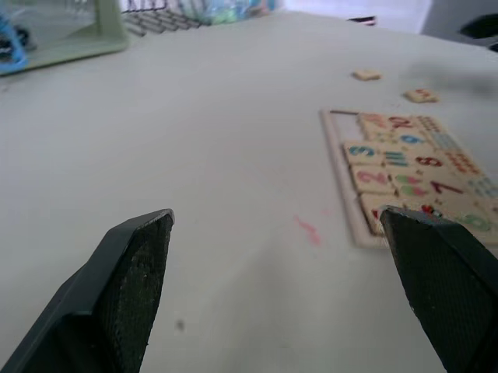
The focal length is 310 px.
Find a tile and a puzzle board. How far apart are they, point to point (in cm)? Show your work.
Tile: at (370, 179), depth ≈ 22.9 cm
Puzzle board: at (401, 161), depth ≈ 25.4 cm
Difference in the image plane ≈ 4.0 cm
Depth difference = 25.4 - 22.9 = 2.5 cm
Straight-line distance = √(difference in the image plane² + depth difference²) = √(4.0² + 2.5²) = 4.7 cm
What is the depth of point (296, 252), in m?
0.18
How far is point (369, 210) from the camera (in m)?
0.20
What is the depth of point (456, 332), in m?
0.07
